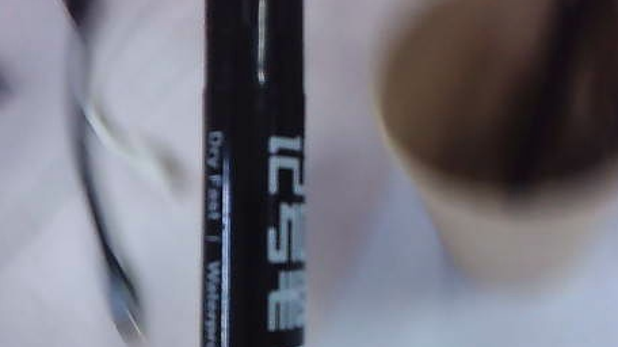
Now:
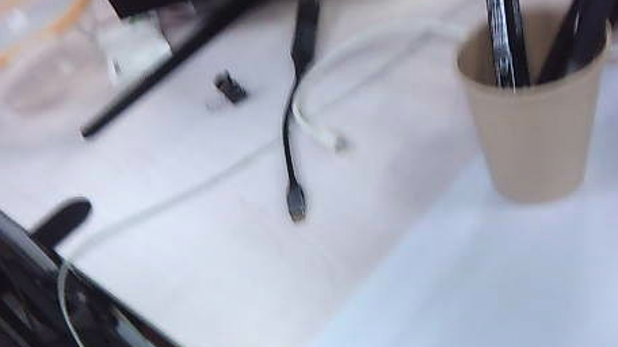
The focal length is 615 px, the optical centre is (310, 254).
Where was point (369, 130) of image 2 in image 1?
hidden
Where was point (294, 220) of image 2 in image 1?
[126, 338]
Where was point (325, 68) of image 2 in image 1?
[129, 28]
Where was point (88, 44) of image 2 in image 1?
out of view
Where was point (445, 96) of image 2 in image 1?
[324, 72]
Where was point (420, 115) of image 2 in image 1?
hidden
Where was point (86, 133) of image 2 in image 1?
out of view
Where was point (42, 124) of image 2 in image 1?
out of view
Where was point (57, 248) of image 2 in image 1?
out of view
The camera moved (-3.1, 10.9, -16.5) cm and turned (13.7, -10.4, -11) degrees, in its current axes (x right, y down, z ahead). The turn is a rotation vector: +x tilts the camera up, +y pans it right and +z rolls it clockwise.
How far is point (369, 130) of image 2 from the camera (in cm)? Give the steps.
In image 1: hidden, so can't triangulate
Estimated depth ≈ 45.9 cm
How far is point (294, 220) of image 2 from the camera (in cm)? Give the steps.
In image 1: (126, 338)
Lens distortion: small
With the camera's turn undone = (126, 338) rotated by (-13.7, 10.4, 11) degrees = (209, 461)
Disparity in y = 461 − 220 = 241 px
Pixels from centre = 461 − 254 = 207 px
Depth = (focal length × move down − pixels from centre × move ahead) ÷ disparity = (615 × 10.9 − 207 × (-16.5)) ÷ 241 = (6703.5 − (-3415.5)) ÷ 241 = 10119 ÷ 241 = 42.0 cm
